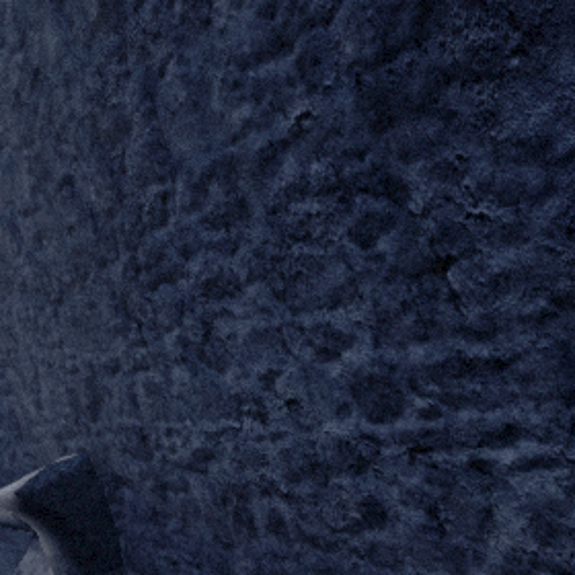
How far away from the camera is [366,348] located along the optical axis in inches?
86.2

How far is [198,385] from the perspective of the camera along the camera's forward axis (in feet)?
10.1

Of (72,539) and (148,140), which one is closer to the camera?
(148,140)

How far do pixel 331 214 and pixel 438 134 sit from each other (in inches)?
20.1

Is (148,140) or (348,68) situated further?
(148,140)

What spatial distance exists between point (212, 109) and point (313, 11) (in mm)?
630

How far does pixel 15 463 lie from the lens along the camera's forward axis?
5.38m

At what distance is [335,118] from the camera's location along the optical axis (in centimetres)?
208

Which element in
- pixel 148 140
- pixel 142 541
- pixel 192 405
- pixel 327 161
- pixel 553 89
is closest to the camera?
pixel 553 89

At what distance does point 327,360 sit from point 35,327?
261 centimetres

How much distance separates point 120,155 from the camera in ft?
10.3

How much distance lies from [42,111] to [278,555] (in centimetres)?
247

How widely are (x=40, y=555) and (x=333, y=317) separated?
3.67m

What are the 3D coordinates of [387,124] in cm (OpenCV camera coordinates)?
(30, -48, 192)

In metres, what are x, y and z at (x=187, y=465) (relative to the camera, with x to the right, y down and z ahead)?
(-0.46, 0.88, 3.34)

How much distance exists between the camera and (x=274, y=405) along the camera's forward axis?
2.67m

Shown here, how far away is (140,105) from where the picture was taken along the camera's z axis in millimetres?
2917

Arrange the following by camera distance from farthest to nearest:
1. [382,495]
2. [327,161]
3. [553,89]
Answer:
[382,495]
[327,161]
[553,89]

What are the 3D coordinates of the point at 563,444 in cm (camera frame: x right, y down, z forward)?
(76, 43, 167)

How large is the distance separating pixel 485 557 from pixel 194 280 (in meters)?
1.63

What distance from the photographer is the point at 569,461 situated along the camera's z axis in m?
1.67

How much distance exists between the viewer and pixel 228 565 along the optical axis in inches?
129

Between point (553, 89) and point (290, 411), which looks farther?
point (290, 411)
